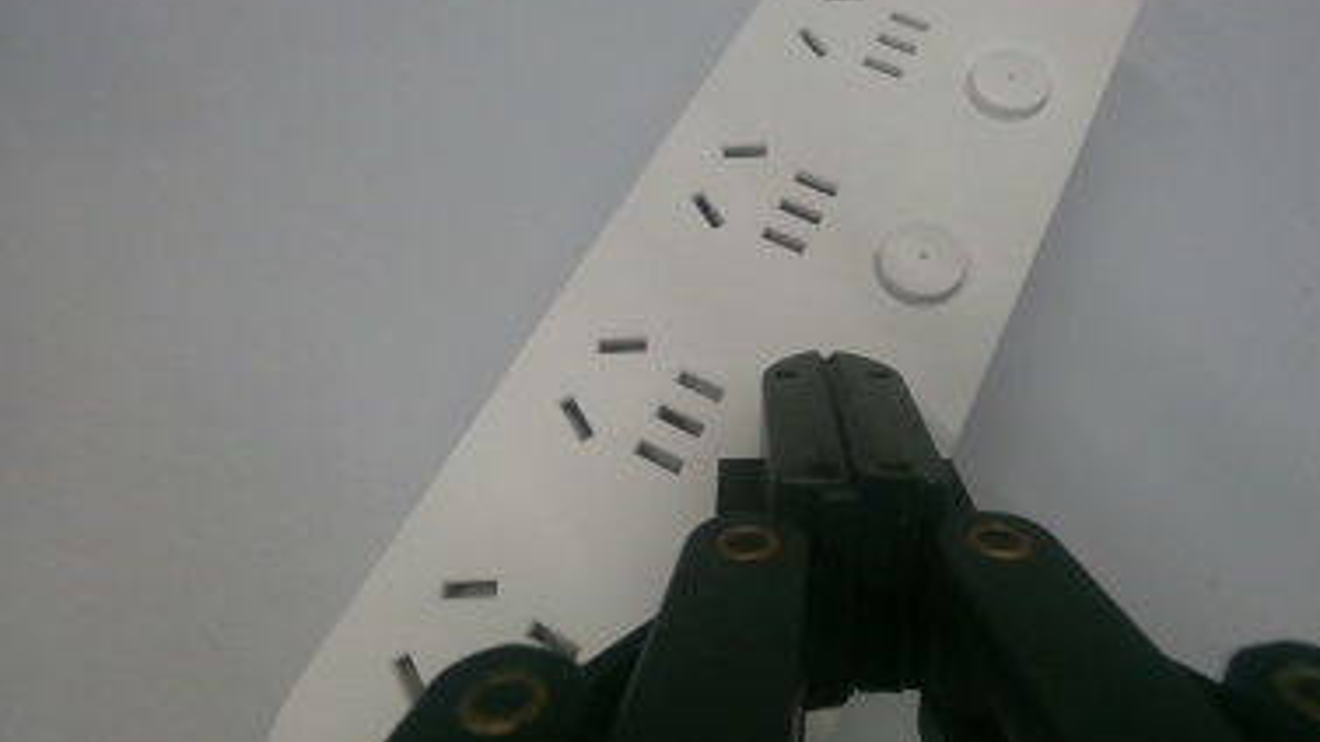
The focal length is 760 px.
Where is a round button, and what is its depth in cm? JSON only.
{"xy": [919, 253], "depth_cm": 12.5}
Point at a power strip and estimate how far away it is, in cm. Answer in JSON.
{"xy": [828, 225], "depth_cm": 12.8}
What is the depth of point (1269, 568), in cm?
13.7
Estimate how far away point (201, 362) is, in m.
0.154
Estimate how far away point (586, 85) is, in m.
0.181
